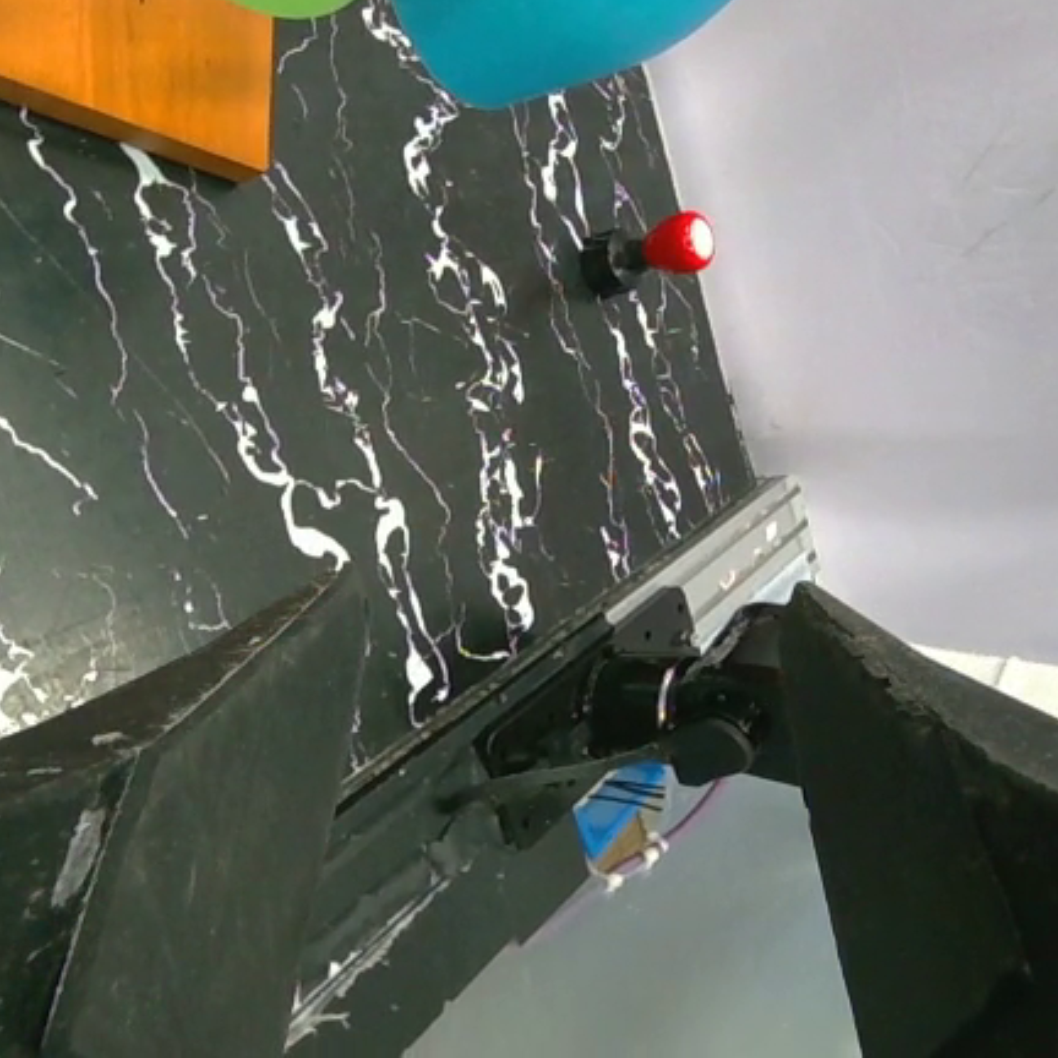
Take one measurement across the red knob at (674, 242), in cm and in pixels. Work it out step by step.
Real size ≈ 4.0 cm
Edge pixels: (645, 242), (713, 242)
Apparent size = 713 − 645 = 68 px
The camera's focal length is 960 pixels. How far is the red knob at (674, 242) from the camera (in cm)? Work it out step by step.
Depth = focal length × real size ÷ apparent size = 960 × 4.0 ÷ 68 = 56.5 cm
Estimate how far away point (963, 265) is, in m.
0.629
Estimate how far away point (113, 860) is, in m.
0.071
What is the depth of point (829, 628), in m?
0.120
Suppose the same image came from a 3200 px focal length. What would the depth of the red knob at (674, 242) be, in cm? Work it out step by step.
Depth = focal length × real size ÷ apparent size = 3200 × 4.0 ÷ 68 = 188.2 cm
